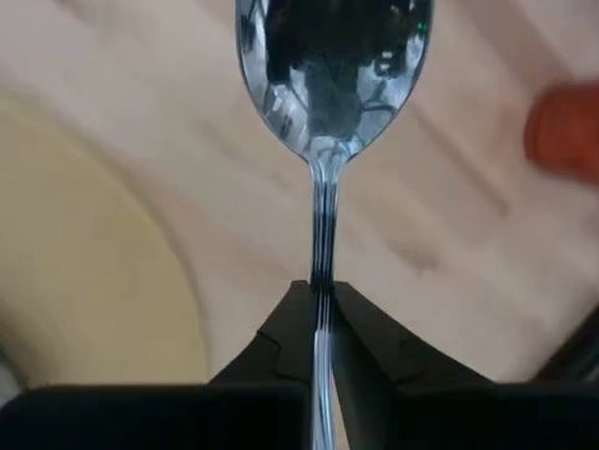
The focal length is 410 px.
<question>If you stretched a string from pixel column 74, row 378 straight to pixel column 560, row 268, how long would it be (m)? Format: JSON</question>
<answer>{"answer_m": 0.356}</answer>
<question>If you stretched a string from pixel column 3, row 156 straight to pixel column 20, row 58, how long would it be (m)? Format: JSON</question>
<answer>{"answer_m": 0.053}</answer>
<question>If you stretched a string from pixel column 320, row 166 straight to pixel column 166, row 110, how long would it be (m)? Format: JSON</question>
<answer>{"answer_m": 0.164}</answer>
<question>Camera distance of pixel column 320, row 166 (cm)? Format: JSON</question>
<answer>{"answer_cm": 9.2}</answer>
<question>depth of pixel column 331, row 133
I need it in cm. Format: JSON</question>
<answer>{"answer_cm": 9.0}</answer>
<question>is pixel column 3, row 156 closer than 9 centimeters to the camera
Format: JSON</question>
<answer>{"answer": false}</answer>
